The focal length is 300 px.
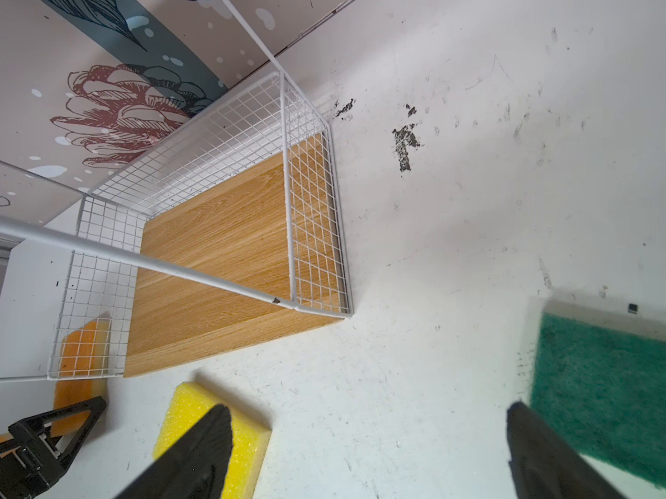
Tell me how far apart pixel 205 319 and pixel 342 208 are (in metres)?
0.182

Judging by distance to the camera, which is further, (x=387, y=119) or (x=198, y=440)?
(x=387, y=119)

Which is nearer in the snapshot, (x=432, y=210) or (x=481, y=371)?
(x=481, y=371)

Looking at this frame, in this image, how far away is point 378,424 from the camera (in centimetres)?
23.4

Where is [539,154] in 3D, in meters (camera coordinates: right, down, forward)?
(0.161, -0.069, 0.217)

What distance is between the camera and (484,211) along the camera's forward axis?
9.02 inches

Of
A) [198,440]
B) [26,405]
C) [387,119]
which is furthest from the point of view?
[26,405]

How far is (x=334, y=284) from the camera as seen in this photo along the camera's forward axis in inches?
10.64

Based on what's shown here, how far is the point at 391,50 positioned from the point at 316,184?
0.171 meters

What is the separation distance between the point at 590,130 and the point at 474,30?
14.6 centimetres

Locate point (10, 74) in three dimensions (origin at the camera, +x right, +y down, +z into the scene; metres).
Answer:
(-0.426, -0.220, 0.459)

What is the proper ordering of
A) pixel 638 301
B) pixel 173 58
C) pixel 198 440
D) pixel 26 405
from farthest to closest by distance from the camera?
pixel 26 405 > pixel 173 58 > pixel 638 301 > pixel 198 440

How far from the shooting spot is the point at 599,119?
0.201m

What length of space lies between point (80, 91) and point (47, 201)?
287 millimetres

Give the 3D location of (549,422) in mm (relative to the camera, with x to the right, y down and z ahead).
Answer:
(124, 93, 161)

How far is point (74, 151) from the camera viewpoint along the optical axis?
0.575 metres

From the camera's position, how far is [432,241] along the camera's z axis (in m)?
0.246

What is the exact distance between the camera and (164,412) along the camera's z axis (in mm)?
358

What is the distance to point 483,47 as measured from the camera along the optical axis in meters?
0.265

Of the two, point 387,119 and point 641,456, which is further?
point 387,119

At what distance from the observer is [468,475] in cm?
19.5

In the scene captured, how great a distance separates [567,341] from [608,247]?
70 mm

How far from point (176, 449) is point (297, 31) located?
0.490 metres
